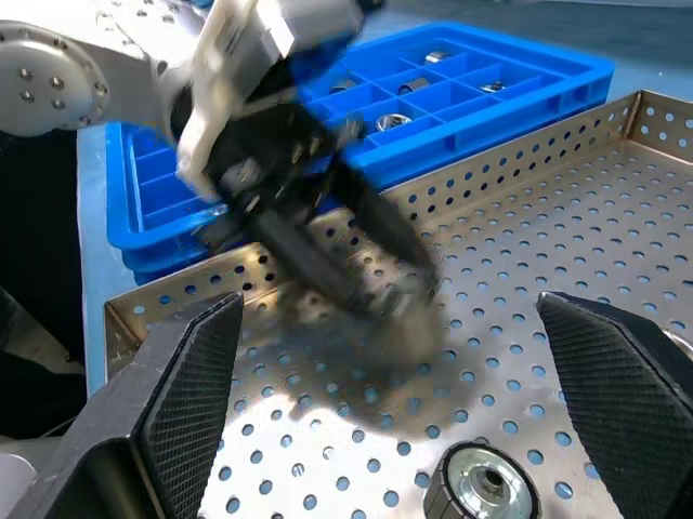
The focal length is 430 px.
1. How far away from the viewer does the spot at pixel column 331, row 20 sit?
0.137 m.
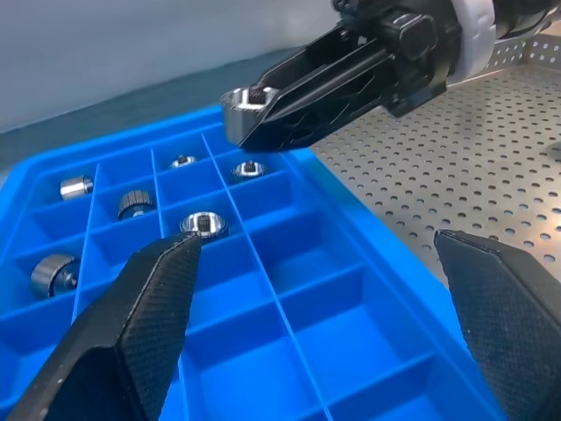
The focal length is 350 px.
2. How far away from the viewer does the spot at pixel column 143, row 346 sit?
0.065 m.
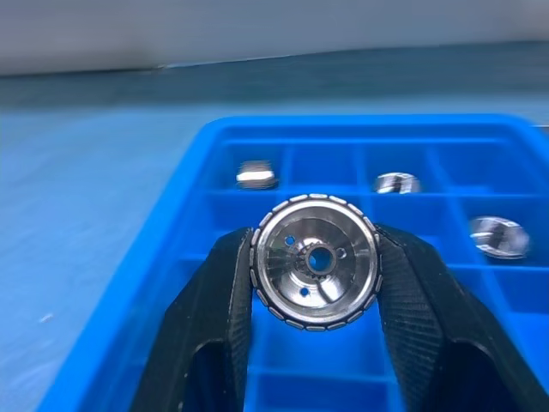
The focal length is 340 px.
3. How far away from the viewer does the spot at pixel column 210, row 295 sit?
0.068 m.
